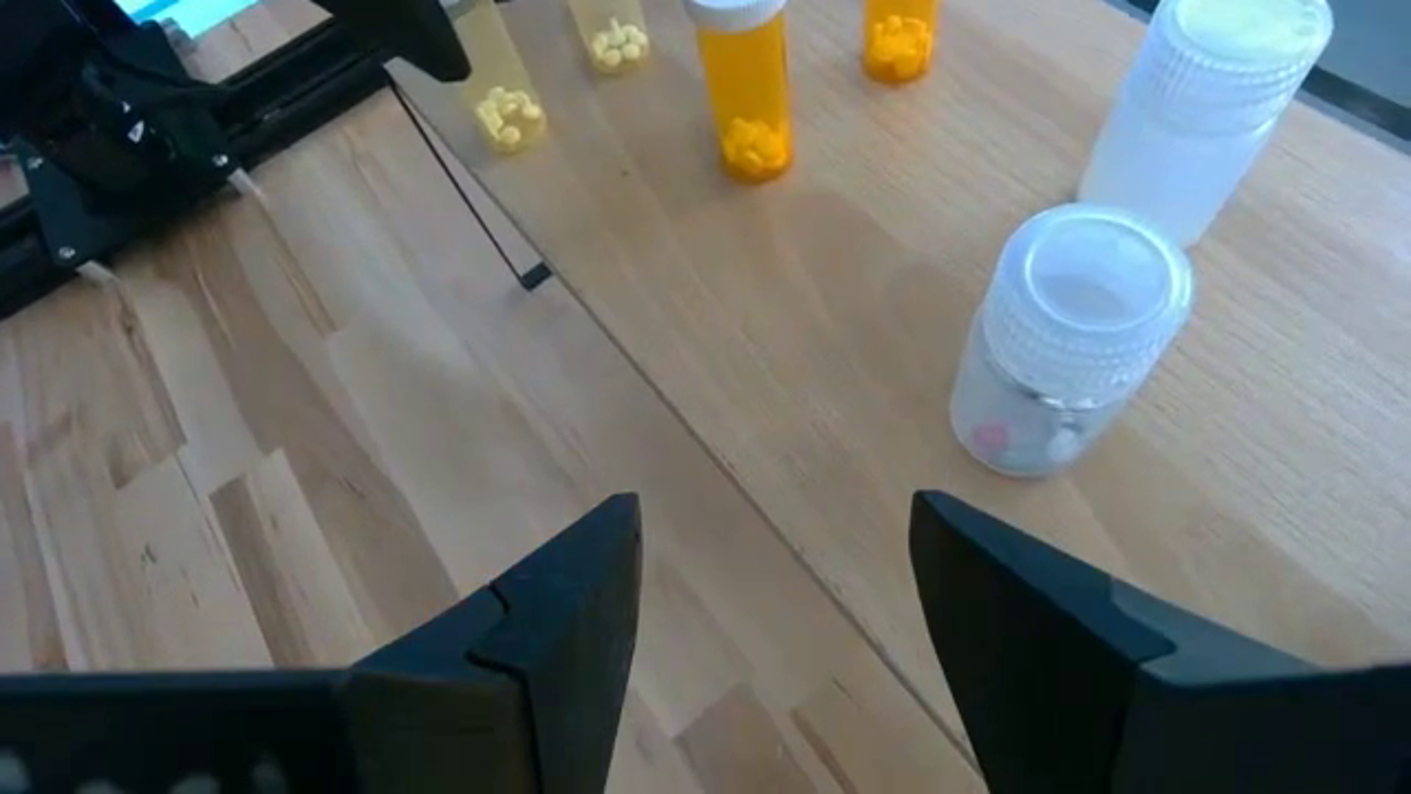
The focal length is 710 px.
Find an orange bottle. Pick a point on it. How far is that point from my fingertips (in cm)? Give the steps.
Where the fingertips would meet: at (789, 519), depth ≈ 10.9 cm
Orange bottle: at (741, 89), depth ≈ 19.3 cm
Forward = object depth − fingertip depth = 19.3 − 10.9 = 8.4 cm
Right of the fingertips ≈ -0.5 cm
Down from the fingertips ≈ -10.2 cm
Distance = √(forward² + right² + down²) = √(8.4² + (-0.5)² + (-10.2)²) = 13.2 cm
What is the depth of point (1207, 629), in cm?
6.4
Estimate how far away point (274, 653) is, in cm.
33.3
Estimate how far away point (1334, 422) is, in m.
0.164
